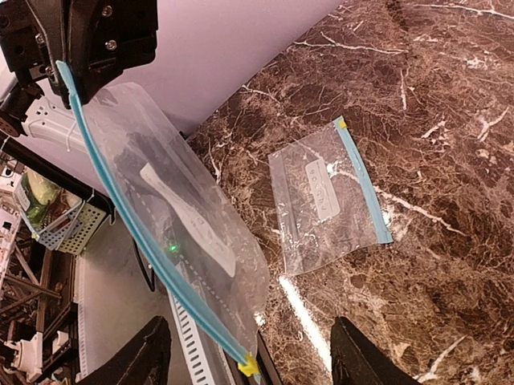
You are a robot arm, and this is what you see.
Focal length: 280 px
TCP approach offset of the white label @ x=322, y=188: 9.7in.
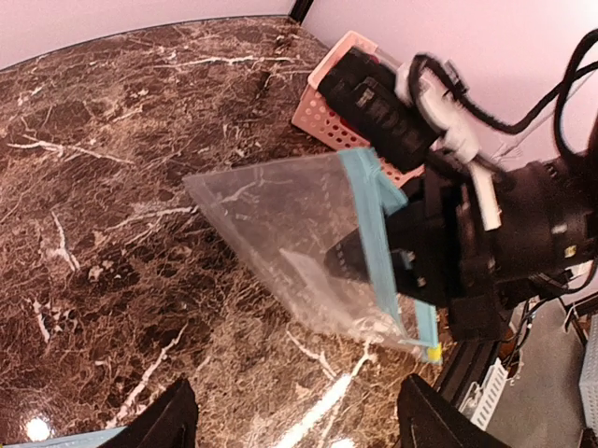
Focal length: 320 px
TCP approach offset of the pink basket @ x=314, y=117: 15.3in.
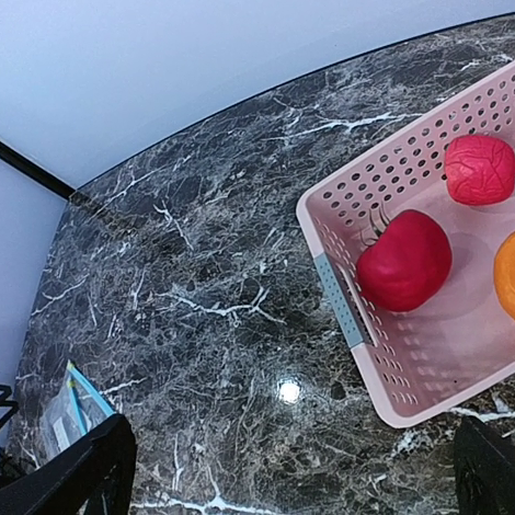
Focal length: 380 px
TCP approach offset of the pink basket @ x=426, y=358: 6.3in.
